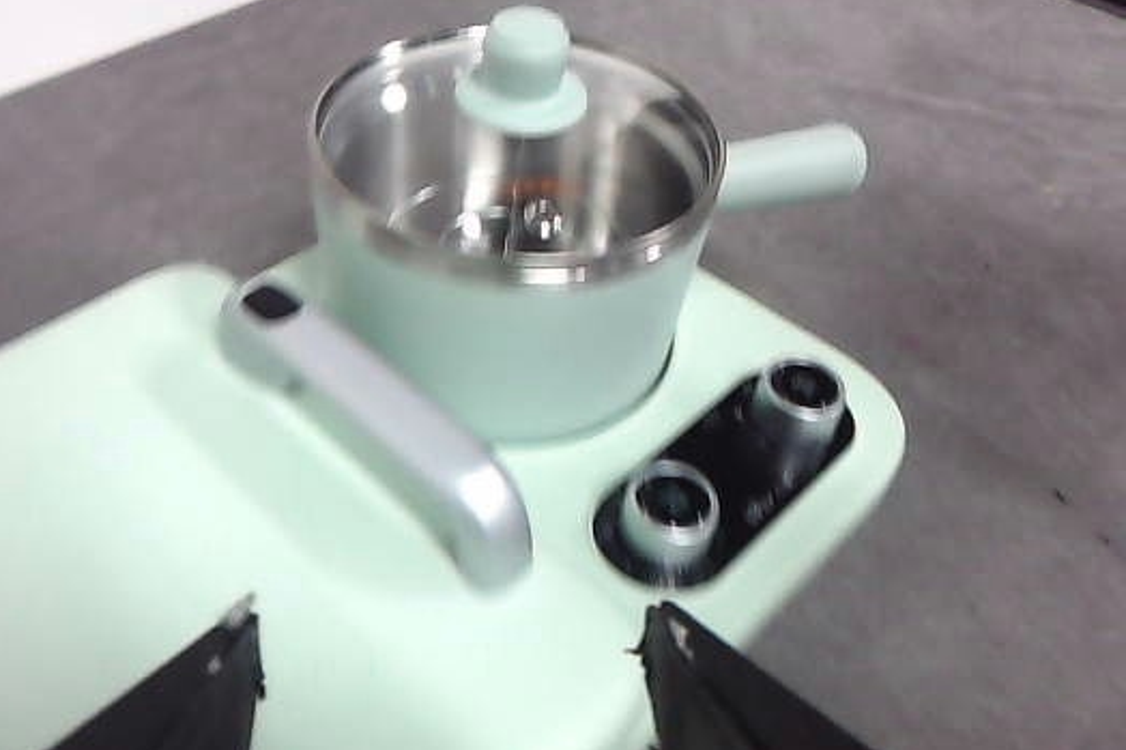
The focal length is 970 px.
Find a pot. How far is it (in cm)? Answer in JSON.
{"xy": [555, 273], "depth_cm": 32.3}
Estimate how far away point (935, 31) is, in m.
0.75
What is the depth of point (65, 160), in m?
0.60
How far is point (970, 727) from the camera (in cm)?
37.1
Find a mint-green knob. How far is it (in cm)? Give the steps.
Pixel: (521, 89)
Edges: (504, 131), (560, 19)
Size in the image = √((560 - 504)² + (131 - 19)²) = 125 px
Actual size ≈ 4.4 cm
Distance from the camera = focal length · actual size / size in the image = 970 · 4.4 / 125 = 34.1 cm
